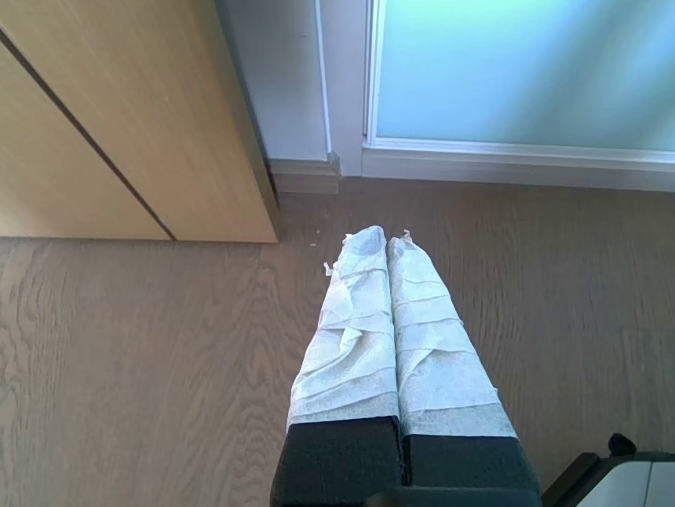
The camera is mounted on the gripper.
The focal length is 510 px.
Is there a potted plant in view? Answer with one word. No
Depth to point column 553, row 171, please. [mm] approximately 793 mm
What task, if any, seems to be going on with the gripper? None yet; the gripper is empty
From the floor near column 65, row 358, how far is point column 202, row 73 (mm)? approximately 504 mm
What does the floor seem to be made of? The floor seems to be made of wood or a wood-look material.
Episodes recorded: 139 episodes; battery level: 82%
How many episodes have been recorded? 139 episodes
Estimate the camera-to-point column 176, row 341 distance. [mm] approximately 728 mm
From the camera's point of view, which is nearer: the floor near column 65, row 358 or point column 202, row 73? point column 202, row 73
